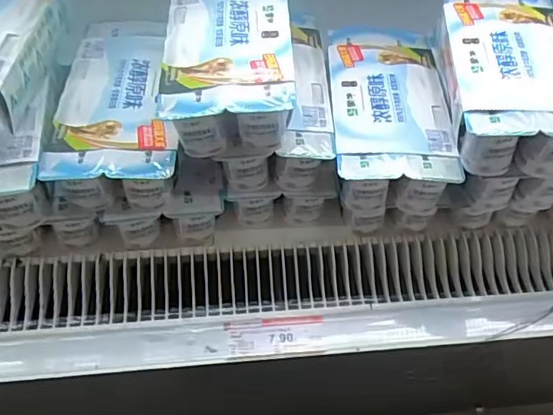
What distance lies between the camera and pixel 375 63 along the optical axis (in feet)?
2.015

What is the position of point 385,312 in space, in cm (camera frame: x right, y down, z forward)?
(11.9, 11.3, 56.7)

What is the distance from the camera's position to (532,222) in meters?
0.616

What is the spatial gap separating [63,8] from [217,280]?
34.5 cm

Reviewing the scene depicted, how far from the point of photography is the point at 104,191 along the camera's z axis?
1.735 ft

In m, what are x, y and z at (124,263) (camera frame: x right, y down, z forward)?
(-0.165, 0.060, 0.583)

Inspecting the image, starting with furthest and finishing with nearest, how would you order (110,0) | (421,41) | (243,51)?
1. (110,0)
2. (421,41)
3. (243,51)

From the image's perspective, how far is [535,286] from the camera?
0.611 m

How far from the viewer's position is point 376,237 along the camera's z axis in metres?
0.602

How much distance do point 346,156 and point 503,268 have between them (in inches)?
9.83

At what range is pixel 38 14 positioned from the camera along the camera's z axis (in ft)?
1.768

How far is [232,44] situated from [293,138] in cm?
11.0

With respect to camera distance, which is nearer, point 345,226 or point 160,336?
point 160,336

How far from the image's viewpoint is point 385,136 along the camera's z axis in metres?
0.544

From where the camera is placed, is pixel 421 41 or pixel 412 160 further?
pixel 421 41

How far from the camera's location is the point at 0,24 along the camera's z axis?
20.40 inches

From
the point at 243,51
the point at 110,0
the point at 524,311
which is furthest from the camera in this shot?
the point at 110,0

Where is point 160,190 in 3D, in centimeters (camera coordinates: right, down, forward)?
(-11.5, -1.7, 53.3)

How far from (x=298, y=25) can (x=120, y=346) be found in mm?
422

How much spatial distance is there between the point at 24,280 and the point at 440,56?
0.537 metres

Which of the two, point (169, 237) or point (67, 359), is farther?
point (169, 237)

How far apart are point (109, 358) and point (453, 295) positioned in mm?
376

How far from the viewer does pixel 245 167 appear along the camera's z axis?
532mm
